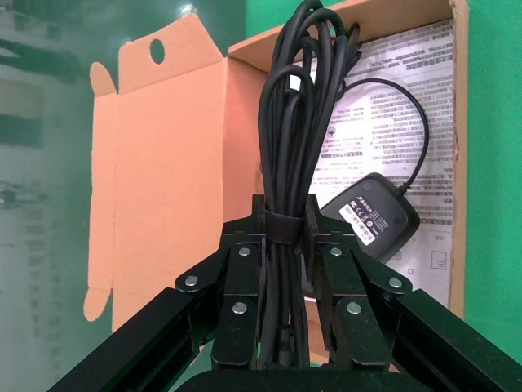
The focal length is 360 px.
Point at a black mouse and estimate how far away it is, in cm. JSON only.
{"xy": [373, 216], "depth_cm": 23.1}
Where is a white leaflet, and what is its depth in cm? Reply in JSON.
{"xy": [400, 113], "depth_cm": 23.6}
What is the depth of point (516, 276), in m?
0.198
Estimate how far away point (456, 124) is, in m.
0.202
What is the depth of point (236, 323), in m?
0.089
